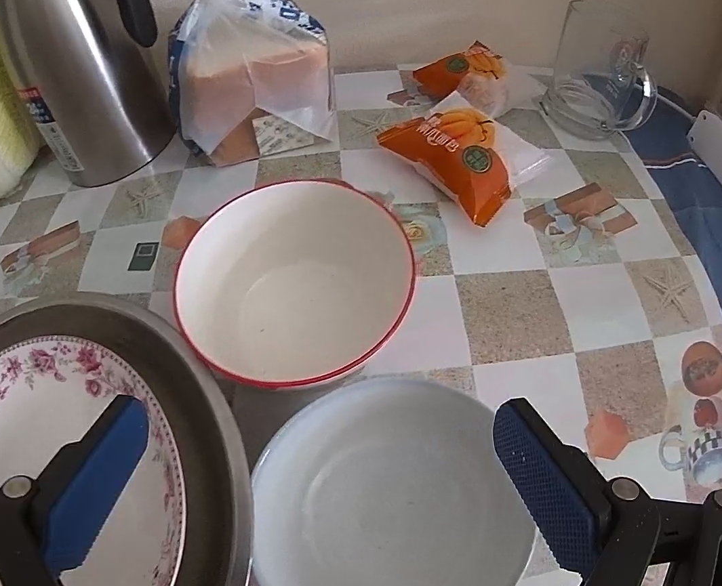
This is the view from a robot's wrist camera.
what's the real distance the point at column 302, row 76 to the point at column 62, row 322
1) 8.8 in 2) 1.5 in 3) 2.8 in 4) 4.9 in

1) 8.8 in

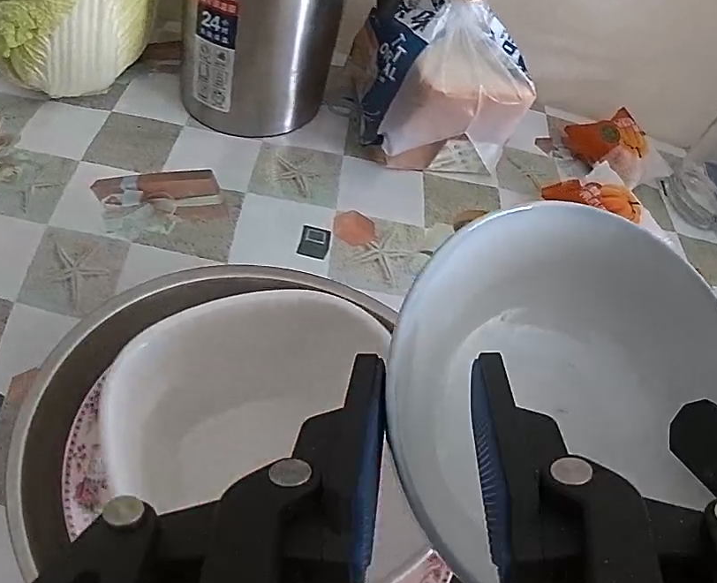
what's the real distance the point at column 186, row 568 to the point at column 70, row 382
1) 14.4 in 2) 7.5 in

2) 7.5 in

